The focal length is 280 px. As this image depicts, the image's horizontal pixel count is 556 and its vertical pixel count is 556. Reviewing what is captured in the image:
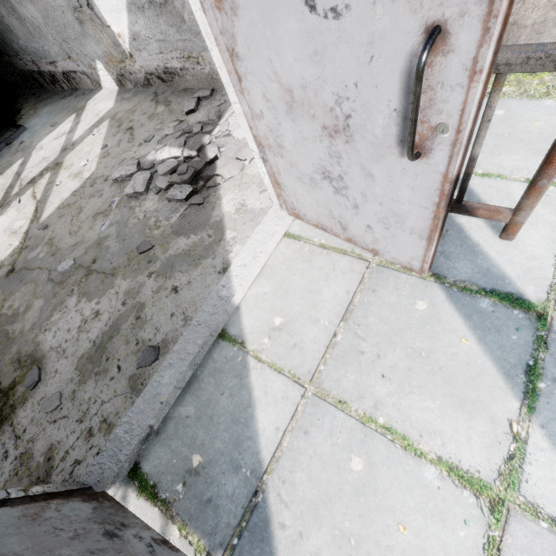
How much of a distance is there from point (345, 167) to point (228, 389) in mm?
1560

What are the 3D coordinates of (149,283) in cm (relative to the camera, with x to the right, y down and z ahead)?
(-113, 5, 245)

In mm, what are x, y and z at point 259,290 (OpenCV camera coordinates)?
(-148, 100, 2201)

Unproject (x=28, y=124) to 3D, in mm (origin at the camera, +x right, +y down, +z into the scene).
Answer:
(-5310, -3260, 5910)

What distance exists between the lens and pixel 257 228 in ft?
7.89

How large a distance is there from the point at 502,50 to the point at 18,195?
5736mm

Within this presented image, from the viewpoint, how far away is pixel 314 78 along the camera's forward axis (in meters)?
1.19

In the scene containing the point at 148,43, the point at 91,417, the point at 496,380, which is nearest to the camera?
the point at 496,380

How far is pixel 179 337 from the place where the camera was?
207 cm

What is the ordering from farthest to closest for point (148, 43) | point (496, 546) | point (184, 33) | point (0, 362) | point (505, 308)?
point (148, 43), point (184, 33), point (0, 362), point (505, 308), point (496, 546)

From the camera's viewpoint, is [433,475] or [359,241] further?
[359,241]

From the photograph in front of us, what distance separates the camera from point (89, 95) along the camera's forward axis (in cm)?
567

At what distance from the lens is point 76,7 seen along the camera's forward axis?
4.22 m

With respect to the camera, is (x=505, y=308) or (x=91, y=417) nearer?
(x=505, y=308)

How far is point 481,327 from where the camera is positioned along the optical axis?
162 cm

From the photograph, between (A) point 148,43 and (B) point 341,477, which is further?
(A) point 148,43

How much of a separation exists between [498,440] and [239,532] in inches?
55.0

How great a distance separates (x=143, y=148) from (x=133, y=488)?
150 inches

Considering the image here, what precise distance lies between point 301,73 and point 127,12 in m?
4.38

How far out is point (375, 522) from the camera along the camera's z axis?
1.33m

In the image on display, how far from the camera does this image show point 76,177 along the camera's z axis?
3.94m

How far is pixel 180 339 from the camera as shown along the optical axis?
2.06 m

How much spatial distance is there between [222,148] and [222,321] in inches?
84.2
